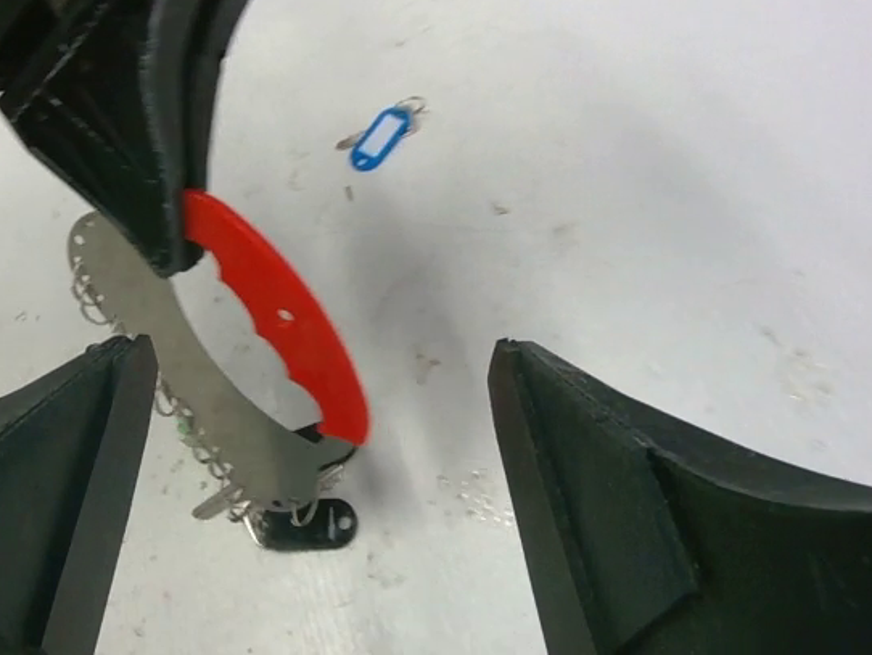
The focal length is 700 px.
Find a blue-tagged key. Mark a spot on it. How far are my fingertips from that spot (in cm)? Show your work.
Where the fingertips would meet: pixel (320, 353), depth ≈ 14.9 cm
Blue-tagged key: pixel (388, 127), depth ≈ 44.0 cm
Ahead = object depth - fingertip depth = 44.0 - 14.9 = 29.1 cm
Right of the fingertips ≈ 3.7 cm
Down from the fingertips ≈ -10.6 cm
Total distance = sqrt(ahead^2 + right^2 + down^2) = sqrt(29.1^2 + 3.7^2 + (-10.6)^2) = 31.2 cm
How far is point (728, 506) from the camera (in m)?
0.063
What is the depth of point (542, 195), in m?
0.374
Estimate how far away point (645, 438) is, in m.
0.088
